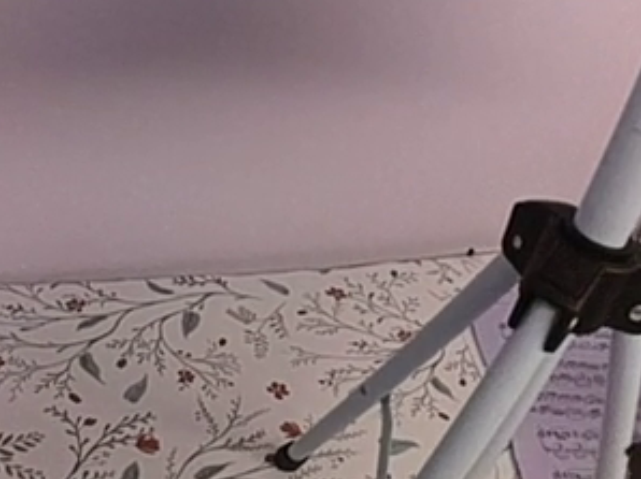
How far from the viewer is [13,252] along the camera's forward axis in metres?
0.554

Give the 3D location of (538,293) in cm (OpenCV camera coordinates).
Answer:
(6.4, 1.7, 21.0)

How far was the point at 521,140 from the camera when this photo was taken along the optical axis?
75.7 centimetres

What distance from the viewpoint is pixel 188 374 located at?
54.5 cm

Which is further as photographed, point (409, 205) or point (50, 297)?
point (409, 205)

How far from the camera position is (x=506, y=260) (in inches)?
9.96

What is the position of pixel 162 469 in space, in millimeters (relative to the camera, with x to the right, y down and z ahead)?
(-103, 155, 468)

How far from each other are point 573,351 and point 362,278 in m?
0.222

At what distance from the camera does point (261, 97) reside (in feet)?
1.882

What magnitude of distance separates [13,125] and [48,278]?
14.8cm

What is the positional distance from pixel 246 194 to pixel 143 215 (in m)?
0.091

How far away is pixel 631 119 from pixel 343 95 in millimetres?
426

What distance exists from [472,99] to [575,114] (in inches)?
6.52

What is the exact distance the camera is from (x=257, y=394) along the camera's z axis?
1.804ft

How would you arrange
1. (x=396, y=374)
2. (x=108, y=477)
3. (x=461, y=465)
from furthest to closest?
(x=108, y=477) → (x=396, y=374) → (x=461, y=465)

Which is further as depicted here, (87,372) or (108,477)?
(87,372)

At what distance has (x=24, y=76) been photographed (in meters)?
0.471

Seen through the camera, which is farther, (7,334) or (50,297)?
(50,297)

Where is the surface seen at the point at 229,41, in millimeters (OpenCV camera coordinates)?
(-68, -147, 529)

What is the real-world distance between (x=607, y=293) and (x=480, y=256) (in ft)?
1.956

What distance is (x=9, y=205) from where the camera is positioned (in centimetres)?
52.7

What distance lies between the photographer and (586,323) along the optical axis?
0.222 m

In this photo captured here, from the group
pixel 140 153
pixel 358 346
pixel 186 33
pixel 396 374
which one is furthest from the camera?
pixel 358 346
